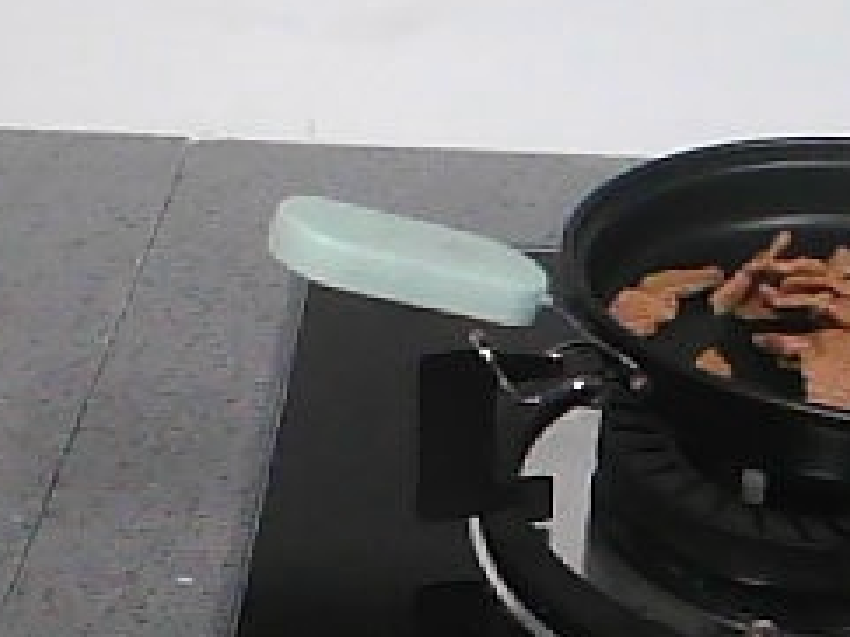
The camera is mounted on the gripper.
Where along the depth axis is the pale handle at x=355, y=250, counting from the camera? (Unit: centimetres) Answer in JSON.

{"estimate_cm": 36.2}

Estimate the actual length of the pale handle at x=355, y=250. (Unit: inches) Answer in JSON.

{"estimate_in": 2.4}

